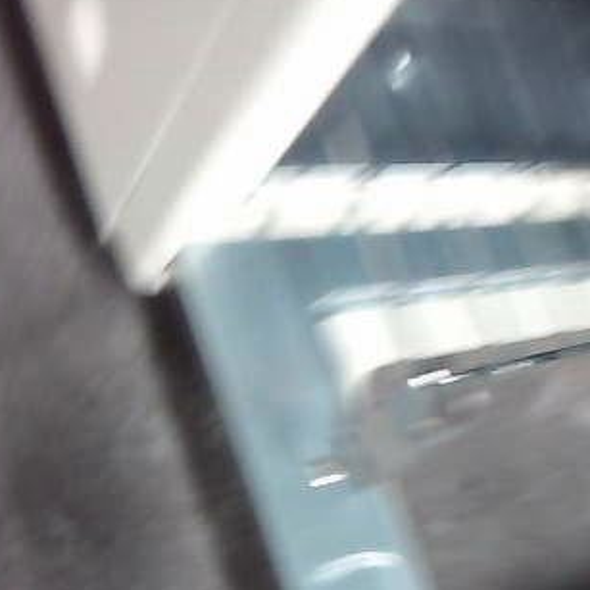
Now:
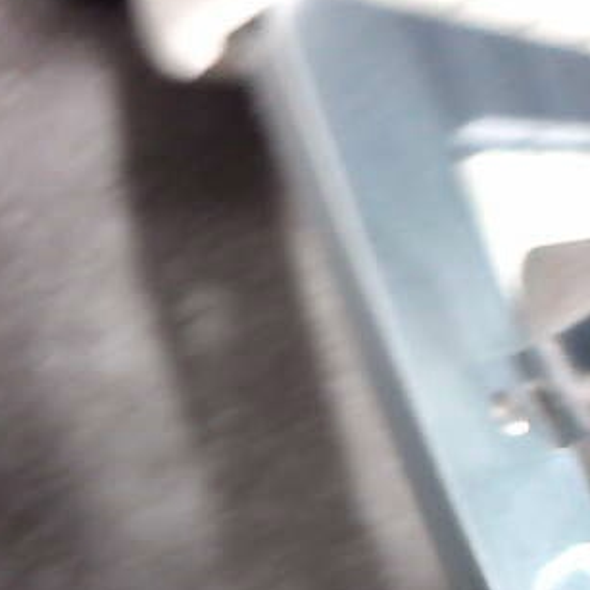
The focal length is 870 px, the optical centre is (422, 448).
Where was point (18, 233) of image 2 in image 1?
[100, 386]
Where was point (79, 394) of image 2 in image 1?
[137, 471]
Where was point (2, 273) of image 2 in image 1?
[91, 408]
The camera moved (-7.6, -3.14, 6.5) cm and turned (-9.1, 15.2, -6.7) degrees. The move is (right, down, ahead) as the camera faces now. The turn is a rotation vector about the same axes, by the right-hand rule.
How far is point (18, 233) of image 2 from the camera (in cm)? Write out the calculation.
In image 1: (100, 386)
Lens distortion: small
Without the rotation = (100, 386) rotated by (9.1, -15.2, 6.7) degrees = (-194, 163)
Disparity in x = -194 − 18 = -212 px
Pixels from centre = -194 − 422 = -616 px
Depth = (focal length × move right − pixels from centre × move ahead) ÷ disparity = (870 × (-7.6) − (-616) × 6.5) ÷ (-212) = (-6612 − (-4004)) ÷ (-212) = -2608 ÷ (-212) = 12.3 cm
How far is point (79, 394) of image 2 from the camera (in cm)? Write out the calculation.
In image 1: (137, 471)
Lens distortion: small
Without the rotation = (137, 471) rotated by (9.1, -15.2, 6.7) degrees = (-148, 271)
Disparity in x = -148 − 79 = -227 px
Pixels from centre = -148 − 422 = -570 px
Depth = (focal length × move right − pixels from centre × move ahead) ÷ disparity = (870 × (-7.6) − (-570) × 6.5) ÷ (-227) = (-6612 − (-3705)) ÷ (-227) = -2907 ÷ (-227) = 12.8 cm
